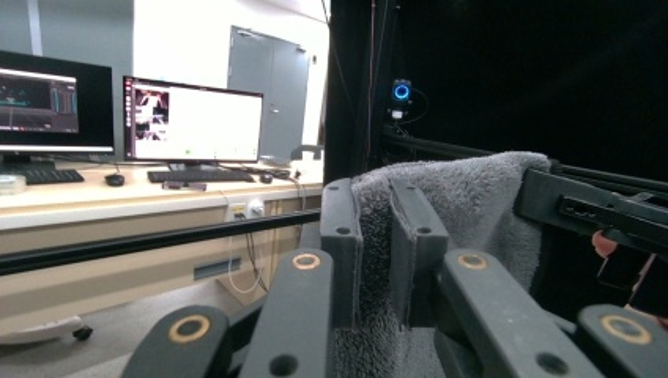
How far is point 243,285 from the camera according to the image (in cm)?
164.7

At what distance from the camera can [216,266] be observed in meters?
1.515

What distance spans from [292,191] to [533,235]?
150.4 centimetres

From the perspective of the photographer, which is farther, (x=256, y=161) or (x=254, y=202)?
(x=256, y=161)

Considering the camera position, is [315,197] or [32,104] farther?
[315,197]

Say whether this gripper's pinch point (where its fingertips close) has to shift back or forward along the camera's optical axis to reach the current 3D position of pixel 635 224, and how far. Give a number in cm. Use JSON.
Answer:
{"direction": "forward", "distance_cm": 3.9}

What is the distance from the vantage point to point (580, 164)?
99.2 centimetres

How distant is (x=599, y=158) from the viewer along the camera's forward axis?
0.956 m

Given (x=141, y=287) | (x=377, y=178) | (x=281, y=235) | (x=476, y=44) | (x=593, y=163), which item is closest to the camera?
(x=377, y=178)

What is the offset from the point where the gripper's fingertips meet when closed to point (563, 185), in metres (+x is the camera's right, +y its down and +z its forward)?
(0.102, -0.009, 0.052)

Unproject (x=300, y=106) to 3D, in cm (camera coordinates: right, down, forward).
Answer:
(-54.3, -131.0, 540.2)

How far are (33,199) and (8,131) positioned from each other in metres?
0.404

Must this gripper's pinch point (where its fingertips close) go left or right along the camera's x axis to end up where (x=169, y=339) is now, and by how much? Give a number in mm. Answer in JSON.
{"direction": "left", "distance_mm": 36}

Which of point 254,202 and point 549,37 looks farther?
point 254,202

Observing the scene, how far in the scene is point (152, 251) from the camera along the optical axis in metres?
1.310

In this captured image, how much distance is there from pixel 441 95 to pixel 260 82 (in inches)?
158.06

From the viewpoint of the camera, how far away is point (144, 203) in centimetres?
119.8

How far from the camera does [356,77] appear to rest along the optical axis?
137.1 cm

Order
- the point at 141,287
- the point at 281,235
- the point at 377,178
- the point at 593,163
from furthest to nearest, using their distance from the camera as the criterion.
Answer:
the point at 281,235, the point at 141,287, the point at 593,163, the point at 377,178

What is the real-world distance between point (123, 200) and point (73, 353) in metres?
0.788

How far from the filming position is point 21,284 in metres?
1.067

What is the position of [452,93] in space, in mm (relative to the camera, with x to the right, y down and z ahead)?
(442, -357, 1273)

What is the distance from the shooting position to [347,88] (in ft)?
4.484

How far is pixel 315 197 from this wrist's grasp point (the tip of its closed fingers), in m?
1.651

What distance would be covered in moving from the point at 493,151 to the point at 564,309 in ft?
1.761

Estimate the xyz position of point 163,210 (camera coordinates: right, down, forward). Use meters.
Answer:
(-0.626, 0.077, 1.245)

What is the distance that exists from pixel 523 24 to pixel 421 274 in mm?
1274
